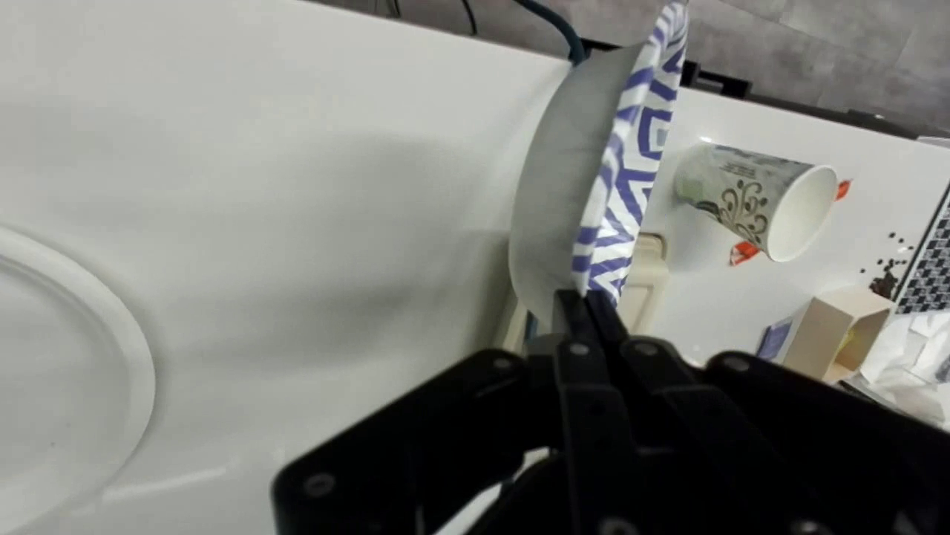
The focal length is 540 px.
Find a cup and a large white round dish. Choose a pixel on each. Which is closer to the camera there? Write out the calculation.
Cup: pixel (767, 194), depth ~ 43.8 cm
Large white round dish: pixel (77, 370), depth ~ 31.5 cm
Compare the depths: 31.5 < 43.8
Closer: large white round dish
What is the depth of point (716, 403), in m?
0.10
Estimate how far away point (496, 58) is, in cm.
36.9
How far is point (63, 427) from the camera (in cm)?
32.8
